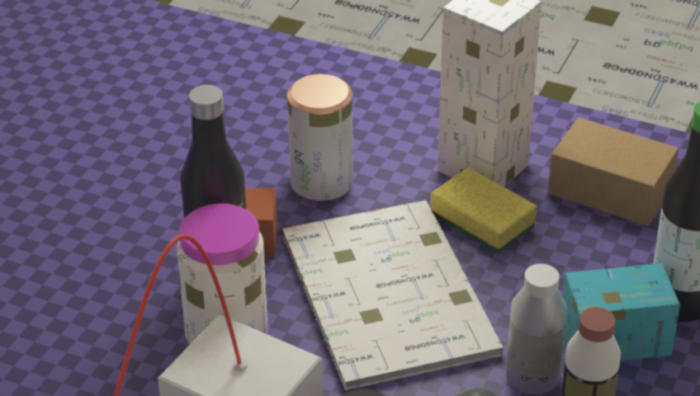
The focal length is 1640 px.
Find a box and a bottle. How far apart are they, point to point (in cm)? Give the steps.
Box: at (488, 87), depth ~ 163.9 cm
Bottle: at (536, 332), depth ~ 145.0 cm
Difference across the image ~ 23.2 cm
Depth difference = 163.9 - 145.0 = 18.9 cm
Total distance = sqrt(difference across the image**2 + depth difference**2) = sqrt(23.2**2 + 18.9**2) = 29.9 cm
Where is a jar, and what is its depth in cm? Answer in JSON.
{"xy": [231, 265], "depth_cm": 146.3}
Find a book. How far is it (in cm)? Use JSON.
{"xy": [390, 294], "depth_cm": 158.8}
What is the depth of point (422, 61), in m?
3.153
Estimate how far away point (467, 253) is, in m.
1.651
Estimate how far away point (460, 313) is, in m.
1.566
